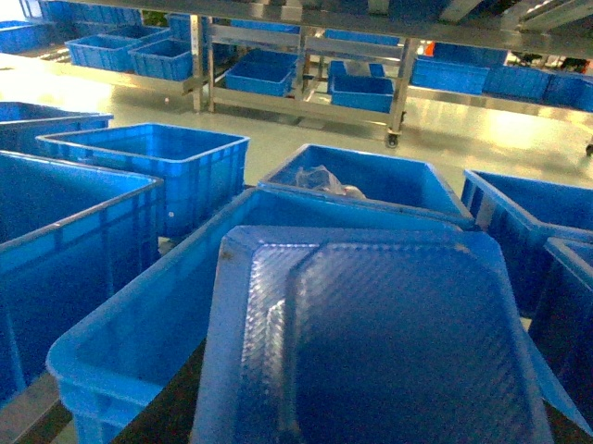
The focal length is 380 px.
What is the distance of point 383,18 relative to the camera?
805 millimetres

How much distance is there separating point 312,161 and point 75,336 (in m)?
0.843

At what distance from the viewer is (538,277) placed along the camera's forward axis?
0.570 m

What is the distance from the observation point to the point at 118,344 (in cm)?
26.4

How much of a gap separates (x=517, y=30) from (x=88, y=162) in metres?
0.902

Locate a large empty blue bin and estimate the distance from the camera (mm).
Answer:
(130, 324), 276 mm

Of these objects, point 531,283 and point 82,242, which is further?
point 531,283

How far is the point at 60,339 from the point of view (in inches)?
8.93

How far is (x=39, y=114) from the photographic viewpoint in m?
1.129

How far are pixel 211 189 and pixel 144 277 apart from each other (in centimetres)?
56.2

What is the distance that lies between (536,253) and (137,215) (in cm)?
59.4

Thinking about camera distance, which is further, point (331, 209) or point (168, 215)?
point (168, 215)

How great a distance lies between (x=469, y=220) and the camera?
57.6 cm

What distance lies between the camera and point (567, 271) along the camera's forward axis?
487 millimetres

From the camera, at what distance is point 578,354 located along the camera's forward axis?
17.10 inches

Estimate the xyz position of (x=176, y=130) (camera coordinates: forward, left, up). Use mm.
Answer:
(1070, 366, 285)

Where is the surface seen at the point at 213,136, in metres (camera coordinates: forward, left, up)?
(1.069, 0.260, 0.269)

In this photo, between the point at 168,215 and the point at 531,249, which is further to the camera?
the point at 168,215
